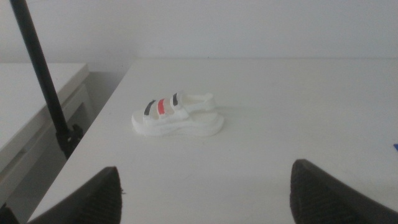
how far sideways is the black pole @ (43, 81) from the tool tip 23.9 cm to the left
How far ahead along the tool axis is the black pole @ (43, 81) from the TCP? 31.9 cm
